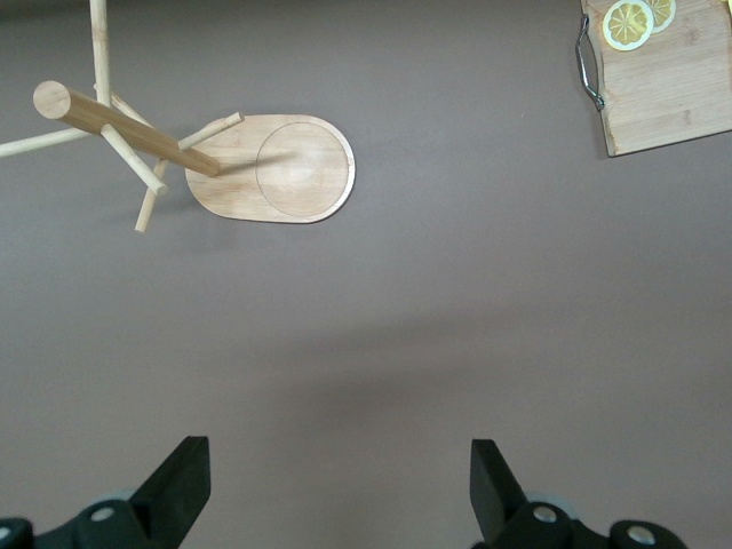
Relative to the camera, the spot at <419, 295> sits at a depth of 588 mm.
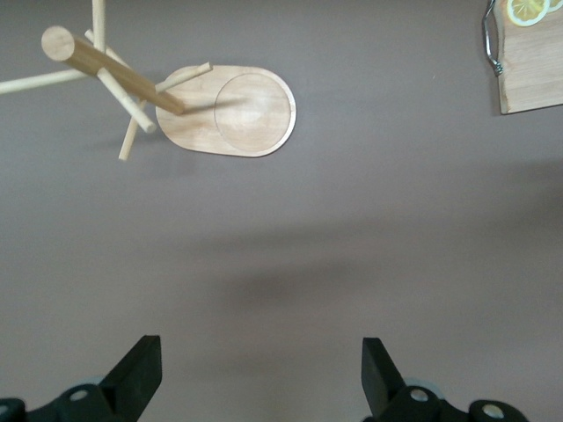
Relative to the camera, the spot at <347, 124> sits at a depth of 540 mm.
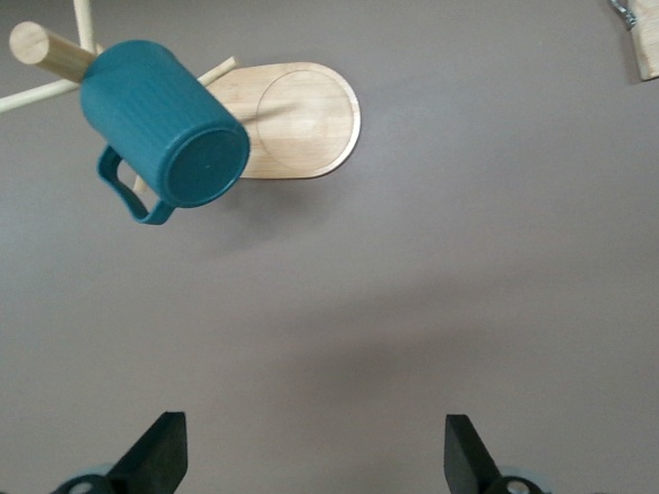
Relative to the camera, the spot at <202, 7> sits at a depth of 541 mm.
